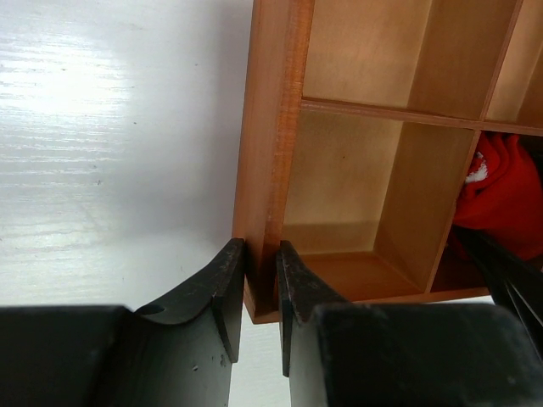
Could you work out the distance between point (275, 352) and point (319, 140)?
A. 22.5 centimetres
B. 13.3 centimetres
B
Could you work out the distance between point (236, 286) and point (253, 151)?
A. 2.3 centimetres
B. 5.5 centimetres
C. 3.6 centimetres
D. 1.5 centimetres
B
Could you work out the distance between point (424, 153) and point (182, 332)?
A. 5.4 centimetres
B. 14.9 centimetres
C. 9.0 centimetres
D. 25.0 centimetres
B
Which one's nearer, point (275, 352) or point (319, 140)?
A. point (319, 140)
B. point (275, 352)
A
From where this photo was taken, how far away is point (236, 286)?
A. 15.8 centimetres
B. 10.3 centimetres
B
Depth of point (424, 153) from the viewer?
A. 8.1 centimetres
B. 16.0 centimetres
B
delta depth point (483, 127) vs point (182, 332)?
A. 9.0 centimetres
B. 5.9 centimetres
C. 13.6 centimetres
A
